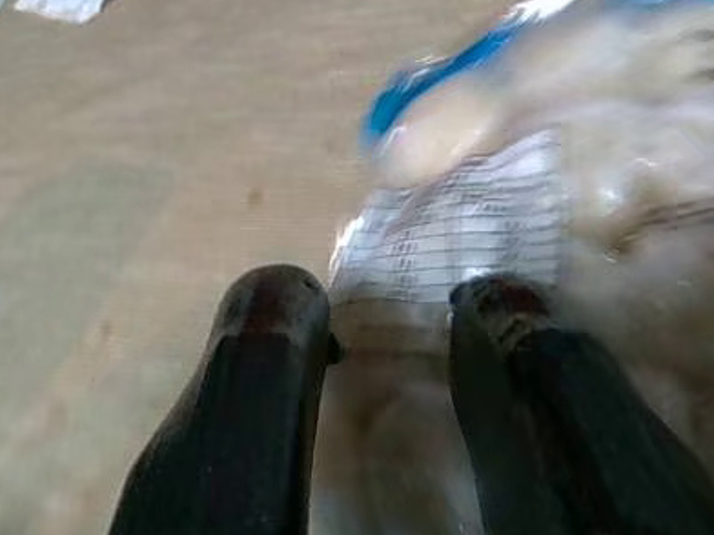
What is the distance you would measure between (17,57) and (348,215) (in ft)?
0.70

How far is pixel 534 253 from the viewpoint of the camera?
4.44 inches

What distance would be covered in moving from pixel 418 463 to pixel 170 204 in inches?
4.34

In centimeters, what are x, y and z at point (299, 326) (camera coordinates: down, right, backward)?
(0.6, -0.6, -8.0)

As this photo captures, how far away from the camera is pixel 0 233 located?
0.694 feet

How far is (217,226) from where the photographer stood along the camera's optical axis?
170mm

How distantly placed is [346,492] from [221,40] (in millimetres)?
171

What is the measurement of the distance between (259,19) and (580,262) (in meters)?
0.16

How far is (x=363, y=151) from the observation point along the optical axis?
163 mm

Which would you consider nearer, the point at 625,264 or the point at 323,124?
the point at 625,264

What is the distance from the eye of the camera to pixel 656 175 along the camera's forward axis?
0.11 m

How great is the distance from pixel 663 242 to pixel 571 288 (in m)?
0.01

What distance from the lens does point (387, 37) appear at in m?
0.19

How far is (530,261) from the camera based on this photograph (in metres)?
0.11

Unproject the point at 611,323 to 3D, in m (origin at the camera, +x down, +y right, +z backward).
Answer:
(0.007, 0.035, -0.102)

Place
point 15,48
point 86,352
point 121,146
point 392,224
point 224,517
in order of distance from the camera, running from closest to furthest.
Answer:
1. point 224,517
2. point 392,224
3. point 86,352
4. point 121,146
5. point 15,48

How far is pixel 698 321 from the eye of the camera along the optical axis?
3.77 inches

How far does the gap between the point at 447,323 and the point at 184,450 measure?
0.182ft

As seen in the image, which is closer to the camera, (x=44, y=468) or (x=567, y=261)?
(x=567, y=261)

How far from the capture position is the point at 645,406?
0.230ft

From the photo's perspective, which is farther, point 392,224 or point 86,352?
point 86,352

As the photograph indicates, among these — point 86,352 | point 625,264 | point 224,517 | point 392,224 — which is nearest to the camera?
point 224,517

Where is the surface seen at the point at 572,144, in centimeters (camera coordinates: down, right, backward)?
(-1.9, 3.4, -11.6)
